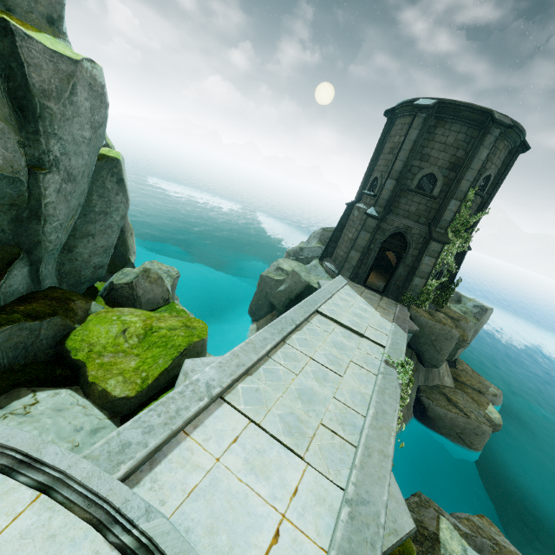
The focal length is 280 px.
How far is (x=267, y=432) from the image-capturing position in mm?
5398

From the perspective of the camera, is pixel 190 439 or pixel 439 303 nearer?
pixel 190 439

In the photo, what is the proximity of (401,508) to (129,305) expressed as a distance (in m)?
8.31

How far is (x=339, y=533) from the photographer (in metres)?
4.02

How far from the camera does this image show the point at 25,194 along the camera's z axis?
17.8 ft

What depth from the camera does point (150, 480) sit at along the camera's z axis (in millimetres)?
4070

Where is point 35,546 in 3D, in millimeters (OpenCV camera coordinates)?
(-2687, 2985, 3076)

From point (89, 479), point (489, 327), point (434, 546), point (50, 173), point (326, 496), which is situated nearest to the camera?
point (89, 479)

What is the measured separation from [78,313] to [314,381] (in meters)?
6.09

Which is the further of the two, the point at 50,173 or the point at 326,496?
the point at 50,173

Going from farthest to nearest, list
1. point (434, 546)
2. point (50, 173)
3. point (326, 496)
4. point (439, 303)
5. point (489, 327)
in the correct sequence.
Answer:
point (489, 327)
point (439, 303)
point (434, 546)
point (50, 173)
point (326, 496)

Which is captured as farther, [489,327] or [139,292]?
[489,327]

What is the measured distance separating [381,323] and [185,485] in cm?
975

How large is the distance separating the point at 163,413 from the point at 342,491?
11.2 feet

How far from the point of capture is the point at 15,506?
10.9ft

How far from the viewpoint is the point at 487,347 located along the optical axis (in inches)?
1935

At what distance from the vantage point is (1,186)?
5.04 meters

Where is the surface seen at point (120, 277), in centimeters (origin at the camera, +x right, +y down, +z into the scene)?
(-497, 1, 881)

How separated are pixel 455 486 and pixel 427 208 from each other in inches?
569

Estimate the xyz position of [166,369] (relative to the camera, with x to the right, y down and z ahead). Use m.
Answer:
(-2.58, 2.16, 6.48)

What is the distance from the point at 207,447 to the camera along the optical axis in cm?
480

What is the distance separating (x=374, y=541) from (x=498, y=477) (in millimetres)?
26045

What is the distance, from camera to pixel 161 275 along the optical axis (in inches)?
405
